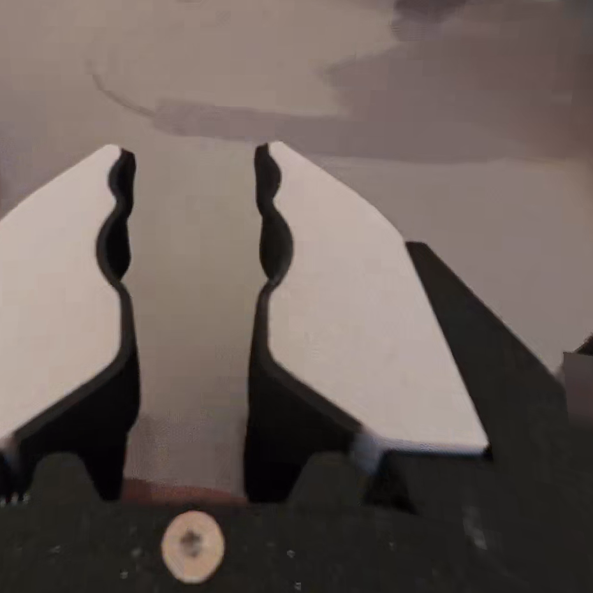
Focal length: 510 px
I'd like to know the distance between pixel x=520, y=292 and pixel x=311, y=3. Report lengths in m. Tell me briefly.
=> roughly 0.214 m
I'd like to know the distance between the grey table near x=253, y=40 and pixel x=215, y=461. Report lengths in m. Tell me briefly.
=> roughly 0.236 m
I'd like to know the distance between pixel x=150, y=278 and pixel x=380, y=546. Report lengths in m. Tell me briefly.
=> roughly 0.193 m
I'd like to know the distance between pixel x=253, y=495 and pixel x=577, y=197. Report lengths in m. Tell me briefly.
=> roughly 0.214 m
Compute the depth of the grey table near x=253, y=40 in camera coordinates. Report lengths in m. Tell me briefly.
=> Depth: 0.296 m.
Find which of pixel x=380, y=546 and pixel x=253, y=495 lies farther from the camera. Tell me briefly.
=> The more distant is pixel x=253, y=495.
